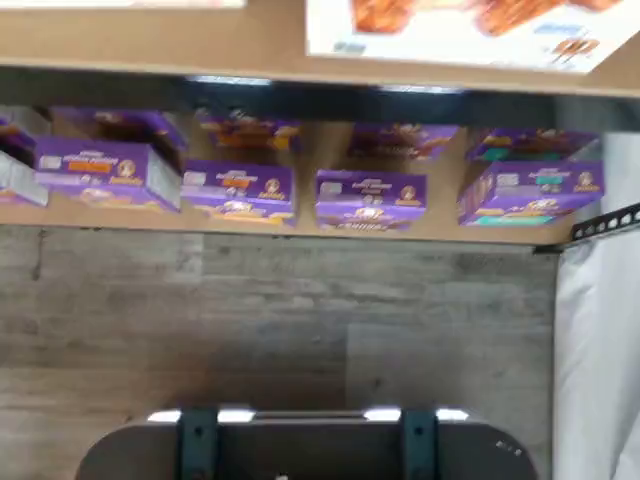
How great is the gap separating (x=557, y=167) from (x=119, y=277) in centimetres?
71.1

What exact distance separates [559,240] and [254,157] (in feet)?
1.69

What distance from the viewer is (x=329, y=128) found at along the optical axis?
0.98 meters

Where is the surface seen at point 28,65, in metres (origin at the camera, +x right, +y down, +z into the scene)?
(-0.152, -0.094, 0.307)

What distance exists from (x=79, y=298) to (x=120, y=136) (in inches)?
11.83

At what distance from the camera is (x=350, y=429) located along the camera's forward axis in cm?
68.3

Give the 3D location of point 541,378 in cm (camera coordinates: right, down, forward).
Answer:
(36.0, 21.5, 102.4)

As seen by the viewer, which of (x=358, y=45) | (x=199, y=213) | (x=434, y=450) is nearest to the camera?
(x=358, y=45)

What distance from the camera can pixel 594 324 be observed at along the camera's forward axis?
96.0cm

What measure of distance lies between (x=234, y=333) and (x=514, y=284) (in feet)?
1.59

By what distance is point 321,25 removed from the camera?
27.3cm

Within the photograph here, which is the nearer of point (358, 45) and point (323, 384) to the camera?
point (358, 45)

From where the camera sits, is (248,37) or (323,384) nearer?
(248,37)

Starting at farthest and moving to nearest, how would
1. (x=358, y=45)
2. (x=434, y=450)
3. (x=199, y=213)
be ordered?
1. (x=199, y=213)
2. (x=434, y=450)
3. (x=358, y=45)

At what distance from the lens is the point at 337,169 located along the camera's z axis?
98.0 centimetres

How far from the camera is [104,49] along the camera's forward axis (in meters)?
0.30

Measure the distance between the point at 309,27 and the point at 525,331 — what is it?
2.830 feet

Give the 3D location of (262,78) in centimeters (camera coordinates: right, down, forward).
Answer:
(-3.4, -8.9, 31.3)

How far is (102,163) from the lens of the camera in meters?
0.76

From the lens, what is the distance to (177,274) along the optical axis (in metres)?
1.03

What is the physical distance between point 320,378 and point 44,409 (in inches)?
18.06

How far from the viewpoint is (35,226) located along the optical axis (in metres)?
1.03
